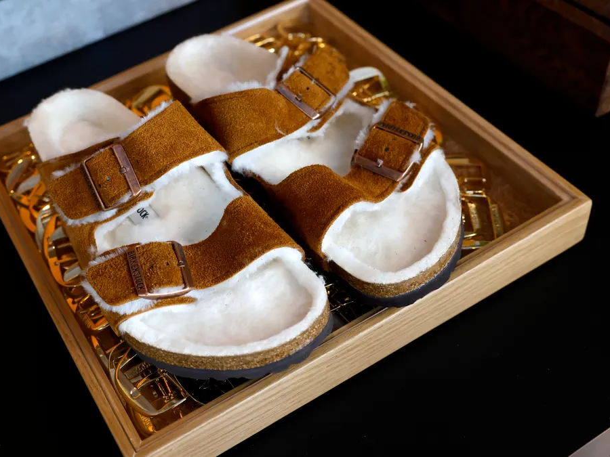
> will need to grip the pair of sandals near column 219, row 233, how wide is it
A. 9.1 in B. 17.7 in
A.
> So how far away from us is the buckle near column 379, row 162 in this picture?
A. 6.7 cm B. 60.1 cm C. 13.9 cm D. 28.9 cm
B.
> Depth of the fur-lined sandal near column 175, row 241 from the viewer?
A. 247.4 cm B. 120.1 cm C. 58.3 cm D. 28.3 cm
C.
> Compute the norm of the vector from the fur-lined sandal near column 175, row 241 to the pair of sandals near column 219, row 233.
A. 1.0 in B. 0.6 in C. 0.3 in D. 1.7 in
A.
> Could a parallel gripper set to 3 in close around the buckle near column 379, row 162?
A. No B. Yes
B.
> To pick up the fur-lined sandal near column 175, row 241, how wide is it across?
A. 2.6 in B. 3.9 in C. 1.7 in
B.
